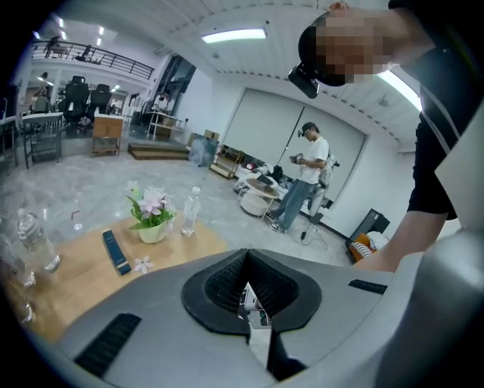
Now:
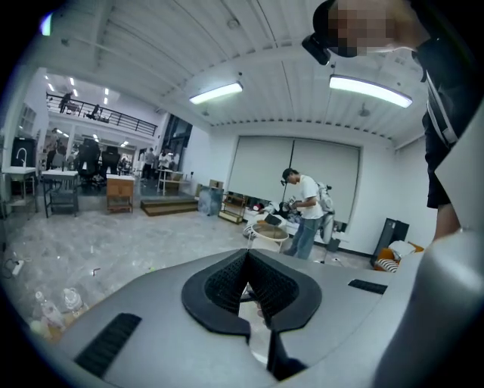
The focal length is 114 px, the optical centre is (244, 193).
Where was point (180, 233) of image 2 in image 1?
[168, 178]
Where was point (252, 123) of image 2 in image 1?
[264, 78]
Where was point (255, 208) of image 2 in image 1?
[249, 166]
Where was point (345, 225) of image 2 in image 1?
[331, 203]
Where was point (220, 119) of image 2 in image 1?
[229, 66]
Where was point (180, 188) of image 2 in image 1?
[171, 135]
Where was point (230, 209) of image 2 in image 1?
[222, 163]
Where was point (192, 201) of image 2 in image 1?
[183, 150]
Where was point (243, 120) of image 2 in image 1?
[255, 72]
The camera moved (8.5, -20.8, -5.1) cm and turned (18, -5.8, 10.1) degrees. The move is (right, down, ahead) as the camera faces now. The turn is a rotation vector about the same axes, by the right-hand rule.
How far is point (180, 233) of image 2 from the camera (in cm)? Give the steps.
Match in image 1: (168, 178)
Lens distortion: too large to triangulate
Estimated depth ≈ 190.4 cm
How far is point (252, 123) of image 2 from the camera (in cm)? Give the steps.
Match in image 1: (264, 78)
Lens distortion: too large to triangulate
Estimated depth ≈ 312.4 cm
